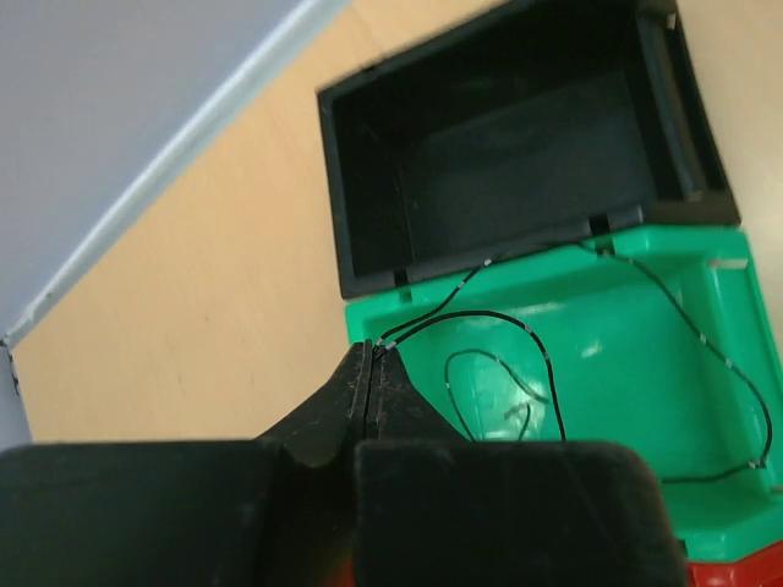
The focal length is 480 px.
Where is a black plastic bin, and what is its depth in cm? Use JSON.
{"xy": [545, 122], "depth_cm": 27.8}
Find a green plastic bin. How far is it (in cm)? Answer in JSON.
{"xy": [642, 385], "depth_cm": 24.4}
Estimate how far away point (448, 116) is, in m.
0.29
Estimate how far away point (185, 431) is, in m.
0.39
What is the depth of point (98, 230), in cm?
47.8
